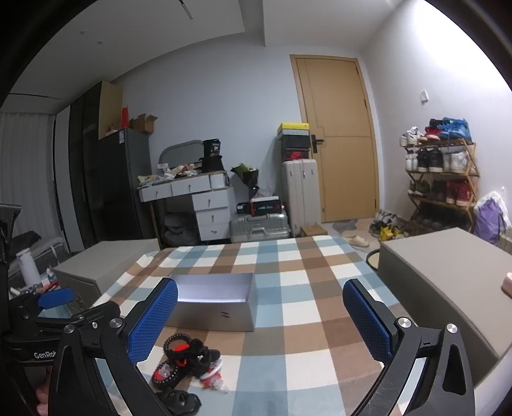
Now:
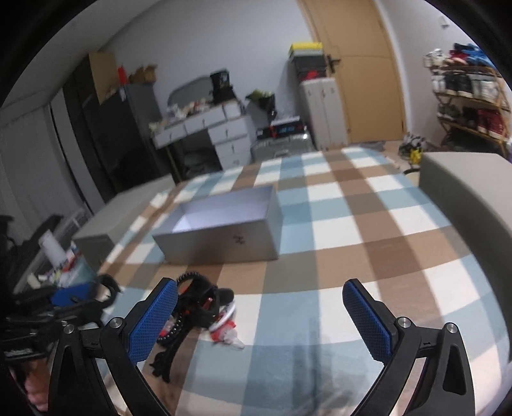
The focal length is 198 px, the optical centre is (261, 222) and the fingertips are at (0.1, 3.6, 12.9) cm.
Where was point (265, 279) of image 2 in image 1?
[244, 345]
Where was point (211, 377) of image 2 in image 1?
[202, 412]
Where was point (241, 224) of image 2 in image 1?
[226, 303]
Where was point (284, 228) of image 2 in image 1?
[259, 307]
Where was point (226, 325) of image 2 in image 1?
[215, 376]
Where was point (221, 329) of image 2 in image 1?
[211, 378]
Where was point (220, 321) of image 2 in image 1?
[211, 372]
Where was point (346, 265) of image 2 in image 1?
[307, 337]
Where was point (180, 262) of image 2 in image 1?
[171, 324]
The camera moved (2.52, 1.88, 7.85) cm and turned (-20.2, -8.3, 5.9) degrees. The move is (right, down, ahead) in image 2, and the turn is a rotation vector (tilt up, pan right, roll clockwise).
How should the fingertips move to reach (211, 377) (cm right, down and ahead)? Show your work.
Same point in image 1: (202, 412)
Lens distortion: too large to triangulate
Depth ≈ 14.1 cm
Right of the camera ≈ -4.7 cm
Down from the camera ≈ 14.7 cm
From the fingertips = (right, down, depth) − fingertips = (-4.7, 14.7, 14.1) − (0.1, 3.6, 12.9) = (-4.8, 11.1, 1.2) cm
Is that point where the fingertips would close? no
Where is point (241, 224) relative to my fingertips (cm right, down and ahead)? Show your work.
Same point in image 1: (226, 303)
Lens distortion: too large to triangulate
Depth ≈ 23.0 cm
Right of the camera = (x − centre x) × depth / focal length = (241 − 261) × 23.0 / 198 = -2.3 cm
Down from the camera = (y − centre y) × depth / focal length = (224 − 222) × 23.0 / 198 = 0.2 cm
From the fingertips = (right, down, depth) − fingertips = (-2.3, 0.2, 23.0) − (0.1, 3.6, 12.9) = (-2.4, -3.4, 10.1) cm
Is that point where the fingertips would close? no
